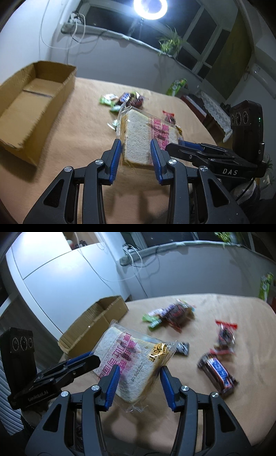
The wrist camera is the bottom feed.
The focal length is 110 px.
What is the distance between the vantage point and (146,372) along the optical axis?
0.356 ft

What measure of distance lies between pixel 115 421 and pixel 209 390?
16.7cm

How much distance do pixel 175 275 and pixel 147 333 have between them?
22.85 inches

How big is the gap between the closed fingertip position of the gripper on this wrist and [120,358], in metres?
0.028

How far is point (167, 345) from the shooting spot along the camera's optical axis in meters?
0.113

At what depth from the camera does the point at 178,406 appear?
0.061 meters

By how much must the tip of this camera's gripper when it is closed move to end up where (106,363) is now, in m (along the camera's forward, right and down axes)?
(0.010, -0.045, -0.006)

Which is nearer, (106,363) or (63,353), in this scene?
(106,363)

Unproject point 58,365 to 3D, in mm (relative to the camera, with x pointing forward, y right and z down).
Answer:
(142, -139, 43)

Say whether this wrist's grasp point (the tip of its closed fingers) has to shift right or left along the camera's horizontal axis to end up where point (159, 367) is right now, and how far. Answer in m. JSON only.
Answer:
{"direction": "right", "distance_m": 0.021}

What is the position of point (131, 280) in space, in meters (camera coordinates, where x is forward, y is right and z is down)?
(0.736, -0.057, -0.475)

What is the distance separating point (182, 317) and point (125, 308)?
20.5cm

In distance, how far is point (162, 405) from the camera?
5.59 inches

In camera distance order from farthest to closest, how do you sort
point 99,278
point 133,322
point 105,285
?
point 105,285 → point 99,278 → point 133,322

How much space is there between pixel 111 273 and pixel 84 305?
13.00 inches

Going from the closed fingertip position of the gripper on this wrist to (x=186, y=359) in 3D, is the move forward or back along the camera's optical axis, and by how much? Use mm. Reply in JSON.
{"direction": "forward", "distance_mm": 51}

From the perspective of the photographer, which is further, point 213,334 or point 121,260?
point 121,260

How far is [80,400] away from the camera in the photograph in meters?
0.062

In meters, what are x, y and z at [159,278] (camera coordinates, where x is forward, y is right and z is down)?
(0.647, 0.147, -0.444)

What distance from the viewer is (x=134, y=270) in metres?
0.654

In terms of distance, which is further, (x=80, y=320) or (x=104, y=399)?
(x=80, y=320)

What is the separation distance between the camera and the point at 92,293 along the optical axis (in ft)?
1.695

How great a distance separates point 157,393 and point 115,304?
0.274 metres

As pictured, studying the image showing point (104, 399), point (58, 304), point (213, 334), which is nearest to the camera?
point (104, 399)

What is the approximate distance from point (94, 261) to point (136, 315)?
504 millimetres

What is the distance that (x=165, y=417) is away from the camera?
0.417 feet

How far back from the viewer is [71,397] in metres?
0.063
